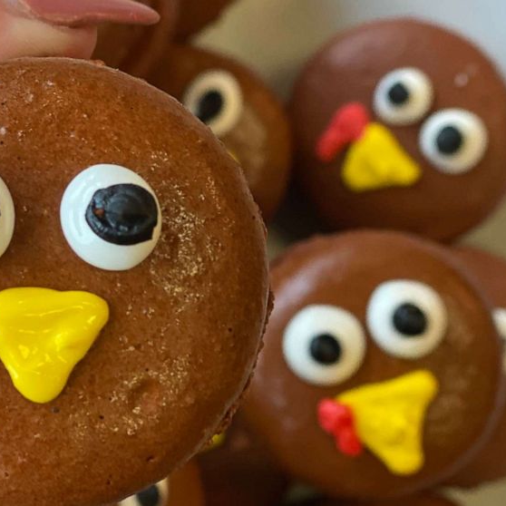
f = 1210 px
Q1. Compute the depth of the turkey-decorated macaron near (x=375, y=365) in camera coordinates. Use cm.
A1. about 18.5 cm

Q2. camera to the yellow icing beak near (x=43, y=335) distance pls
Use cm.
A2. about 11.6 cm

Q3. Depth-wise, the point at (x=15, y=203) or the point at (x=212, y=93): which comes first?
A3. the point at (x=15, y=203)

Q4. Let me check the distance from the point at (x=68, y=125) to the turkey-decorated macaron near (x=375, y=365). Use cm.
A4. about 8.3 cm

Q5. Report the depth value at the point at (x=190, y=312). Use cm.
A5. about 12.1 cm

